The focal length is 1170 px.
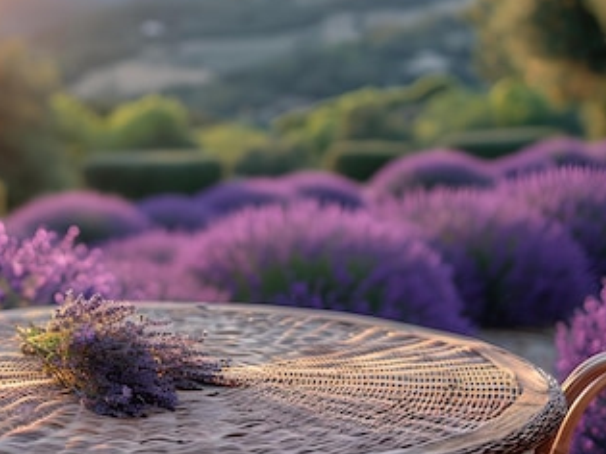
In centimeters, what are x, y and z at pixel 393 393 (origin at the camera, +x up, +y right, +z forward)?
(-31, 17, 225)

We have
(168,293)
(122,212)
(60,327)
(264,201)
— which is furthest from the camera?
(264,201)

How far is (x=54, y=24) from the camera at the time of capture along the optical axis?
46.8 metres

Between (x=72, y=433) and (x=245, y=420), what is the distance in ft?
1.00

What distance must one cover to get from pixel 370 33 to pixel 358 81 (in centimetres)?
584

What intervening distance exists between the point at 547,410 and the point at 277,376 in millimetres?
548

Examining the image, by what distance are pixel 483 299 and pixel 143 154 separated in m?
8.56

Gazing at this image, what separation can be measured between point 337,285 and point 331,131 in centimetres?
1667

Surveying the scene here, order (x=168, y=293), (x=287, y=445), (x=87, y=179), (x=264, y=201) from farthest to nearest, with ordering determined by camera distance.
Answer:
(x=87, y=179) → (x=264, y=201) → (x=168, y=293) → (x=287, y=445)

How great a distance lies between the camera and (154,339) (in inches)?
88.9

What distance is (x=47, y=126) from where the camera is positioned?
14.2 metres

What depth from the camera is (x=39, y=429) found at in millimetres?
1940

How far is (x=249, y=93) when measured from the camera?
4881 cm

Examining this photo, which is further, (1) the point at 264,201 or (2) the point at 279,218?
(1) the point at 264,201

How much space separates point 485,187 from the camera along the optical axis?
10.6 meters

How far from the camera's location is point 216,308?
312 cm

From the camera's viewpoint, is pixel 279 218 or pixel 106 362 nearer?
pixel 106 362

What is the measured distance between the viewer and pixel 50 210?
338 inches

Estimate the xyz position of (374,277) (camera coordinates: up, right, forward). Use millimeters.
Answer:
(-234, 325, 5444)

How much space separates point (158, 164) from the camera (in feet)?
45.1

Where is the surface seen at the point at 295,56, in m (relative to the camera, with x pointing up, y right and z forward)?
(7.41, -0.33, 50.86)

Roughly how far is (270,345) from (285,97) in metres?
46.6

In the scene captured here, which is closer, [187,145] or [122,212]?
[122,212]
